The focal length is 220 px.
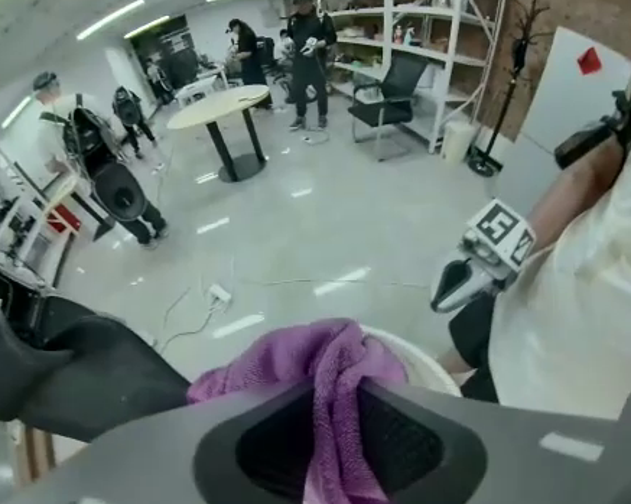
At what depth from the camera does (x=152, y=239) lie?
187.6 centimetres

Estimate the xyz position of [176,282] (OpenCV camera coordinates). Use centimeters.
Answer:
(-109.6, 22.5, 156.9)

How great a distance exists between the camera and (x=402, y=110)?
73.41 inches

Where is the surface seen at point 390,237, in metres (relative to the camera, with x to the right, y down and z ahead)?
(0.544, -0.110, 1.526)

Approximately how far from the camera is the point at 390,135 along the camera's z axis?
2.44 metres

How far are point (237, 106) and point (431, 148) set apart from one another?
1.95 metres

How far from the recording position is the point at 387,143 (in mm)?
2310

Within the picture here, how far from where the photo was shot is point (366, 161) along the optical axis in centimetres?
213.7

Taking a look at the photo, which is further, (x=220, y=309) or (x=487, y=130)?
(x=487, y=130)

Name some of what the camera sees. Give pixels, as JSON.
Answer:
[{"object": "shade", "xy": [415, 370]}, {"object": "purple cloth", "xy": [338, 428]}]

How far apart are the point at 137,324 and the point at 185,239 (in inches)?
32.27

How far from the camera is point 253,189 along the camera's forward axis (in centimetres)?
207.5

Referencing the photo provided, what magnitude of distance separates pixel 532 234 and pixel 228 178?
2486 millimetres

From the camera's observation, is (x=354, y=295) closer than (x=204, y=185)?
Yes

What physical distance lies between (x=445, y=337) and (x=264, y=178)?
207.6 centimetres

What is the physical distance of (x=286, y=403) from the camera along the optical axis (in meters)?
0.07

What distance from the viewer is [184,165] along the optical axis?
2683 mm

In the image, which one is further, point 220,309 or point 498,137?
point 498,137
